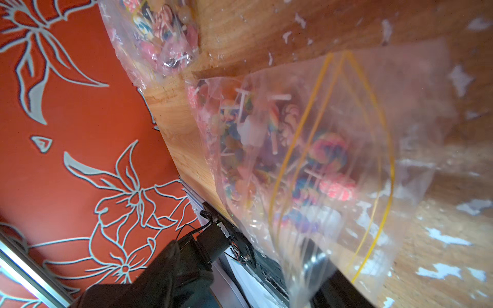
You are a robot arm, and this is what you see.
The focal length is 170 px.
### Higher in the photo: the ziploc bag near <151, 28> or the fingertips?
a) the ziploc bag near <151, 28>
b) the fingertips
a

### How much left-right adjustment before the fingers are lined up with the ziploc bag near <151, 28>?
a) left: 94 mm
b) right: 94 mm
a

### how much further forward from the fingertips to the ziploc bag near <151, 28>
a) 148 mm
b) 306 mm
a

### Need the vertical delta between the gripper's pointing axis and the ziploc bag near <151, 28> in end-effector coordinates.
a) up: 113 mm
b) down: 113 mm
a

